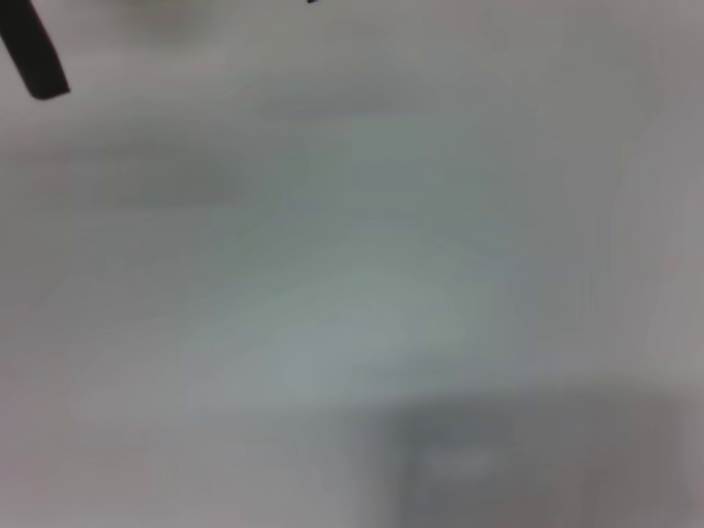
Taking depth into account, the surface at (391,128) and the surface at (295,310) are three inches apart.
The surface at (284,112) lies at roughly nine inches from the camera.
The scene depth at the surface at (491,290) is eight inches.
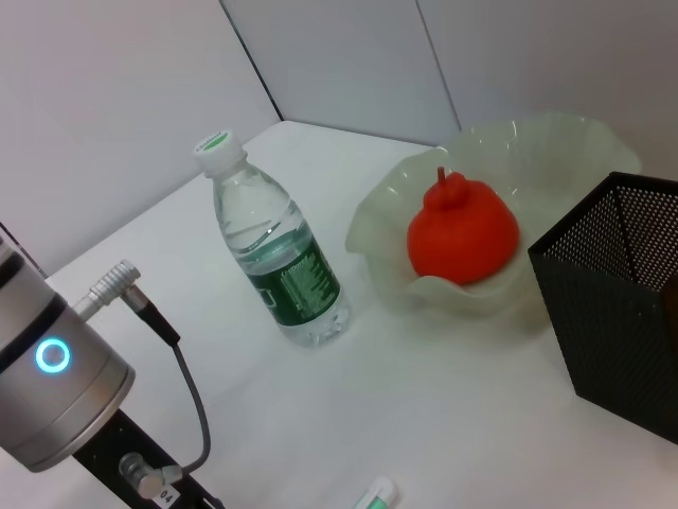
Taking depth into account, the surface at (443,477) and the surface at (617,81) are twelve inches apart.
The surface at (369,398) lies at roughly seventeen inches from the camera.
The scene depth at the surface at (609,329) is twelve inches.
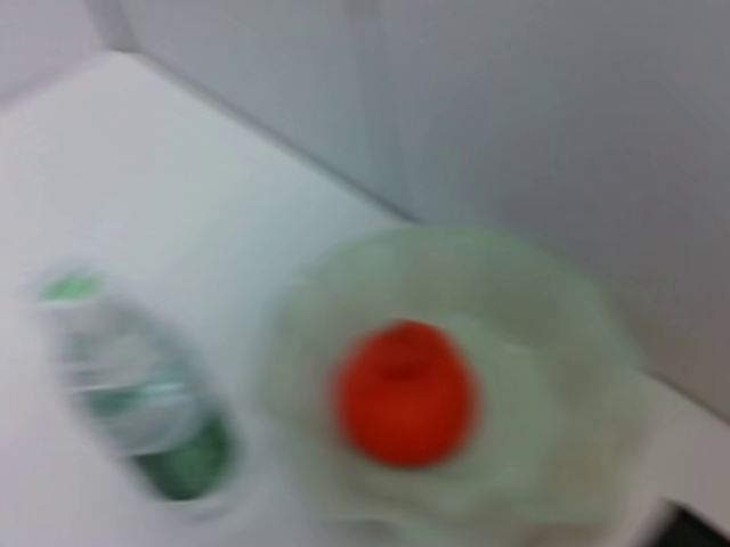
Taking depth into account, the surface at (121,288) and the surface at (609,524) are fifteen inches apart.
The surface at (592,258) lies at roughly seventeen inches from the camera.
The scene depth at the surface at (121,288) is twenty-one inches.
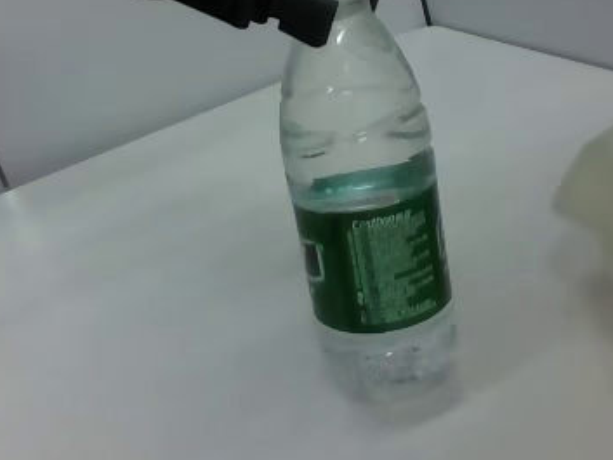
Taking depth into account, the surface at (233,197) and the surface at (174,174) are three inches apart.
The surface at (174,174) lies at roughly thirty inches from the camera.
The scene depth at the surface at (360,243) is sixteen inches.
